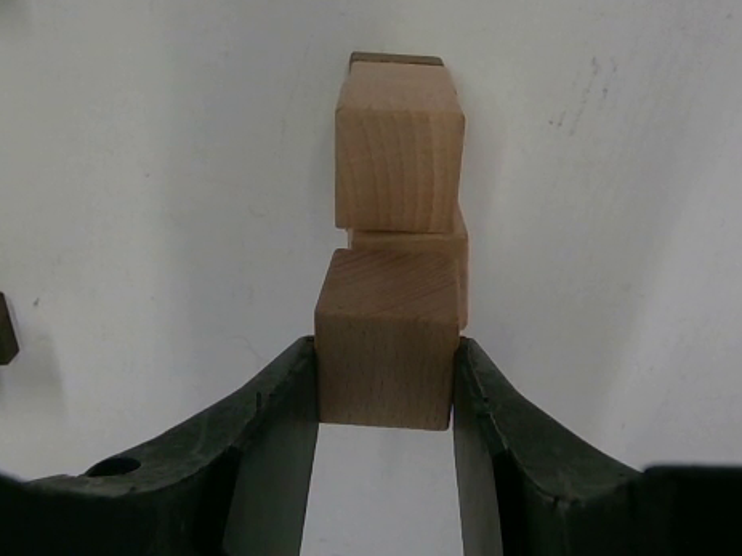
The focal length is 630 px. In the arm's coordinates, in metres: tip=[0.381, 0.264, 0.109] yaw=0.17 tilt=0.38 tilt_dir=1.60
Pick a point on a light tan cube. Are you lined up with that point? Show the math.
Light tan cube: at (451, 242)
Spot straight below the gripper: (386, 349)
Offset right in the image ≈ 0.016 m
Offset up in the image ≈ 0.018 m
Image right, in the arm's axes = (cos(yaw), sin(yaw)) = (cos(0.17), sin(0.17)) = (0.986, 0.169)
Image up, in the arm's axes = (-sin(yaw), cos(yaw)) = (-0.169, 0.986)
Move = offset right × image right + offset up × image up = 0.016 × (0.986, 0.169) + 0.018 × (-0.169, 0.986) = (0.013, 0.020) m
New position = tip + move = (0.381, 0.264) + (0.013, 0.020) = (0.394, 0.284) m
Distance to move = √(0.013² + 0.020²) = 0.024 m
Lined up (within 0.02 m)? 0.024 ≥ 0.02, so no
